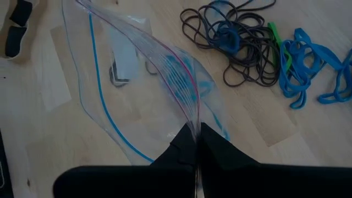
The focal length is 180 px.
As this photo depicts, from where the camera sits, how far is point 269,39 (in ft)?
0.818

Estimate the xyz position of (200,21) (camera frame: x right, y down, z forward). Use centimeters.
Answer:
(3.5, -12.0, 27.2)

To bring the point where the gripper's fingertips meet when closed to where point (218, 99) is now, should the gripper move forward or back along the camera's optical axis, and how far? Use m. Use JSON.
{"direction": "forward", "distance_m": 0.133}

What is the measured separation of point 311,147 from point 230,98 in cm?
11.3

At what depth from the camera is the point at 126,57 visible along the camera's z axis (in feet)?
0.892

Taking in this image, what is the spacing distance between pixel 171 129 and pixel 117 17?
7.98 inches

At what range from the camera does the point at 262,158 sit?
0.720 ft

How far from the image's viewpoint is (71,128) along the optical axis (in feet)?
0.838

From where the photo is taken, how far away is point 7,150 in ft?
0.846

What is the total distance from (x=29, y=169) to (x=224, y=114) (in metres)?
0.280

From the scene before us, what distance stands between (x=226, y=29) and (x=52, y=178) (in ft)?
1.047

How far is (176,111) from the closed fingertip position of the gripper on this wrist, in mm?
136

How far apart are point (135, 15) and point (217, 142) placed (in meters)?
0.278

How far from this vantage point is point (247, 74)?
246mm

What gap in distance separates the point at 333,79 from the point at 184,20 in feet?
0.723

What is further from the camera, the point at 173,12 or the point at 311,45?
the point at 173,12

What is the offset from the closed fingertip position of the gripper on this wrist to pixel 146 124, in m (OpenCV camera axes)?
(-0.053, 0.015, 0.136)

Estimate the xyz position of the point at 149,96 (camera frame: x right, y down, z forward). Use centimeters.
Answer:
(-4.0, -0.4, 25.3)

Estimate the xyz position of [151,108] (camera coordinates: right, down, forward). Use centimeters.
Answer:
(-3.5, 1.2, 24.9)

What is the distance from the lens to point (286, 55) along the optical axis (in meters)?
0.235

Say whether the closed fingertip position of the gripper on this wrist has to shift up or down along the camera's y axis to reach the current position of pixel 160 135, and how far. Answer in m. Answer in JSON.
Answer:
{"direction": "down", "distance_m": 0.029}

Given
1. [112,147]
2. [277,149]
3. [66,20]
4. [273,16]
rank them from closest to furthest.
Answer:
[277,149], [112,147], [273,16], [66,20]

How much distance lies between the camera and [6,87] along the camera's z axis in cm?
28.3

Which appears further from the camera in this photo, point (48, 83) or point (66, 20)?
point (66, 20)

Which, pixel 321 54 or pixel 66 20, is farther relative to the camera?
pixel 66 20

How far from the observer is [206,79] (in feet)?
0.823

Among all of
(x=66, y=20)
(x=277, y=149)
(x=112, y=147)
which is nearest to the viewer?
(x=277, y=149)
